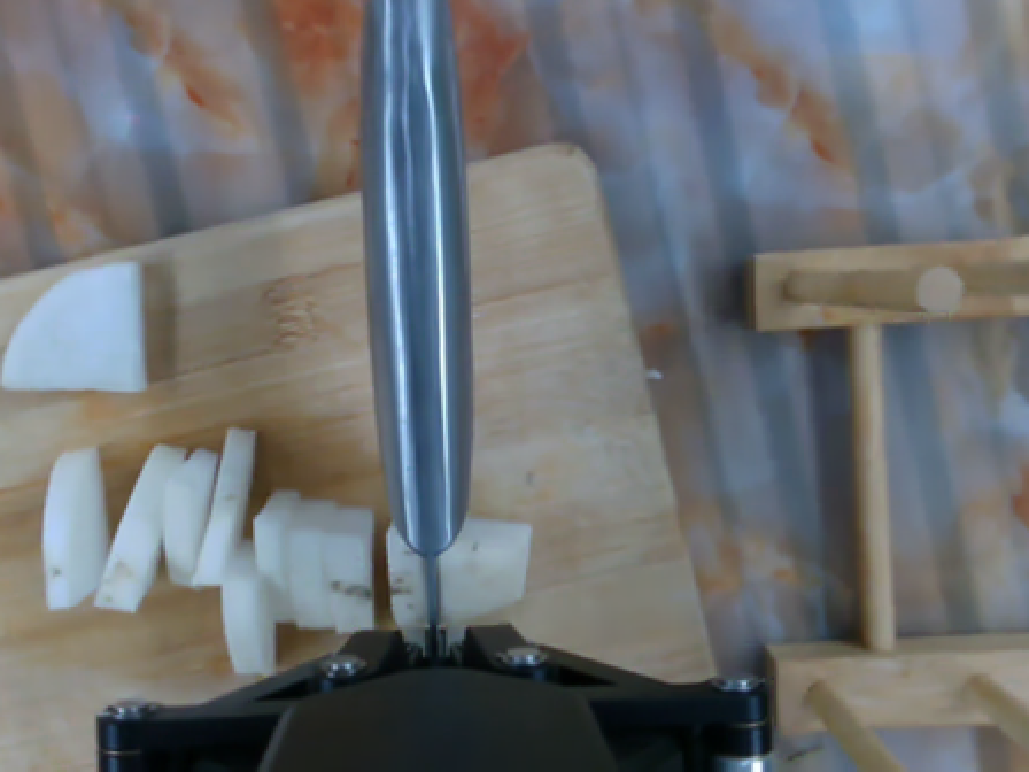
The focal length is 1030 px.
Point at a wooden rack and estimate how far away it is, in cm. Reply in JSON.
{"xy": [1018, 681], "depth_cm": 29.3}
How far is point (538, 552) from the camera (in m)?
0.292
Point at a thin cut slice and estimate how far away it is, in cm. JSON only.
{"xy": [74, 515], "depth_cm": 27.3}
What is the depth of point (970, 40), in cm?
29.4
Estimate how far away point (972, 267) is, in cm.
28.3
